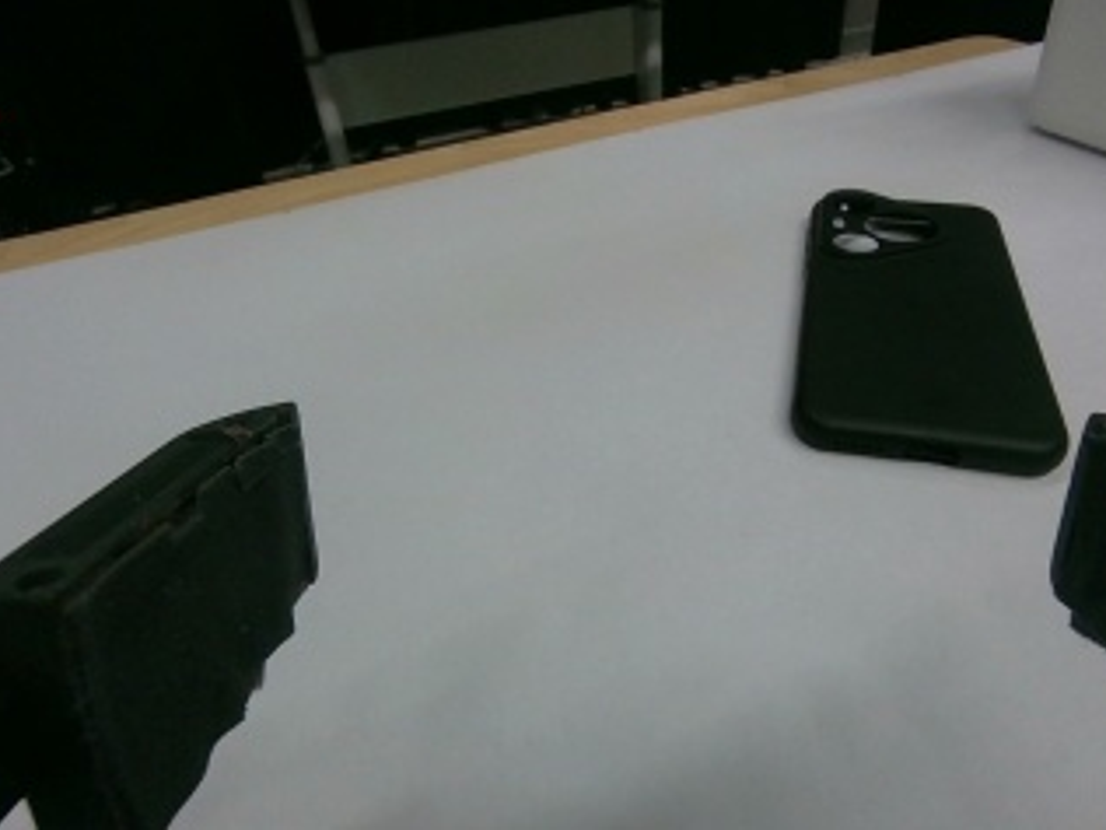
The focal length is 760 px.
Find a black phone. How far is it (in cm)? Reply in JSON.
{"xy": [925, 376], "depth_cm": 23.5}
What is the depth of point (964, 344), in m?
0.248
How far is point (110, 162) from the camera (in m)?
1.607
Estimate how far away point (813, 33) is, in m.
2.481
